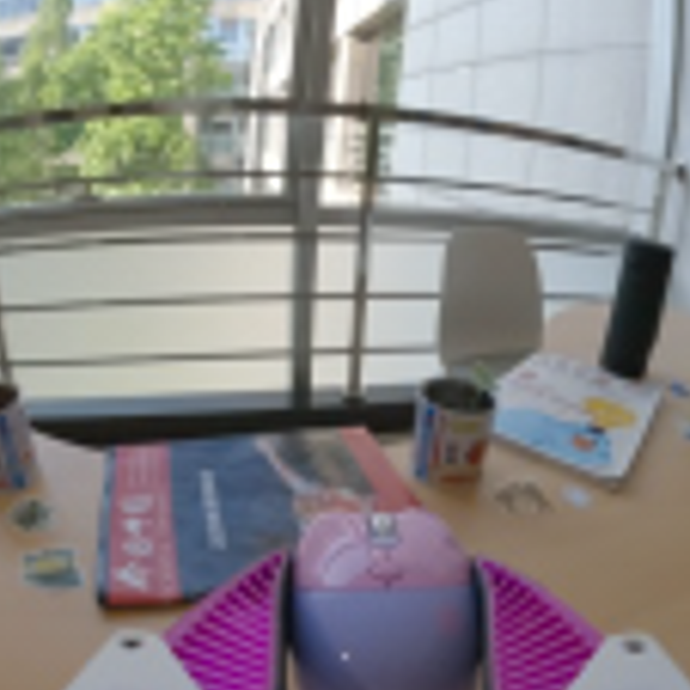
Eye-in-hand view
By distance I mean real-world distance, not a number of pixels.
Q: how far the spot at (296, 51) from the spot at (186, 406)
Reply in plain English.
A: Somewhere around 1.24 m.
Q: Check which of the spot at (296, 51) and the spot at (662, 204) is farther from the camera. Reply in plain English.
A: The more distant is the spot at (662, 204).
Q: Tell me the distance between the camera and the spot at (222, 418). Reply in plain English.
A: It's 1.78 m away.
Q: Quick check: how far is the spot at (222, 418) from the spot at (15, 265)? Reply in plain English.
A: 0.92 m
Q: Which one is deeper in the image, the spot at (15, 265) or the spot at (613, 326)? Reply in plain English.
A: I think the spot at (15, 265).
Q: For the log: distance between the spot at (253, 180) and the spot at (613, 326)? Reply in plain English.
A: It comes to 1.32 m.
Q: If I'm looking through this camera, how far away is the spot at (253, 180)? Reply in plain English.
A: 1.71 m from the camera.
